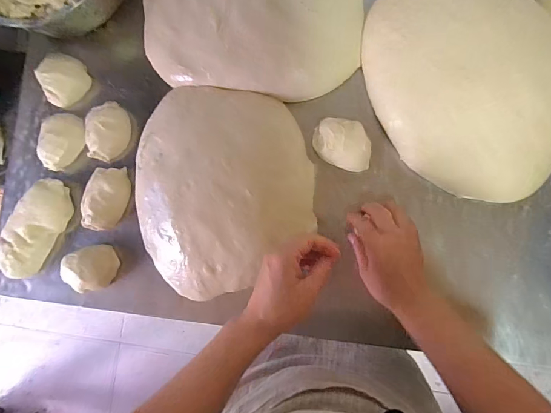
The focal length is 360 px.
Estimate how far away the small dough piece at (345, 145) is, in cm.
49.6
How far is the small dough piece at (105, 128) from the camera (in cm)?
52.6
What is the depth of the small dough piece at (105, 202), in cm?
51.2
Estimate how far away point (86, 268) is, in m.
0.490
